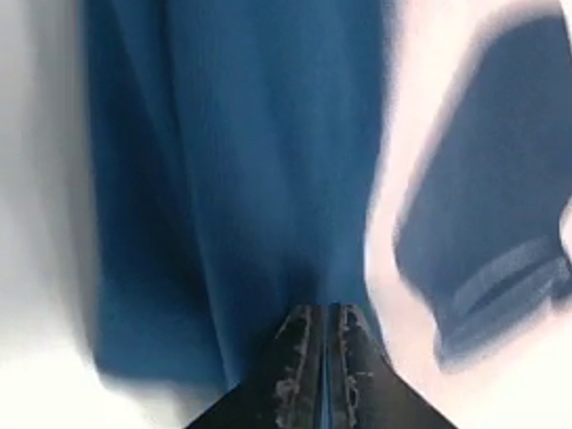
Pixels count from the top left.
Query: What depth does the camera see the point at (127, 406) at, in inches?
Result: 6.4
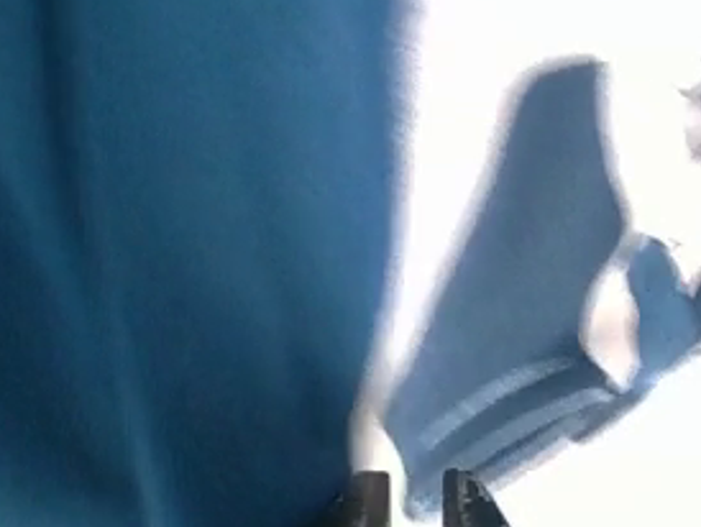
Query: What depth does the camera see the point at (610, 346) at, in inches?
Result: 8.6
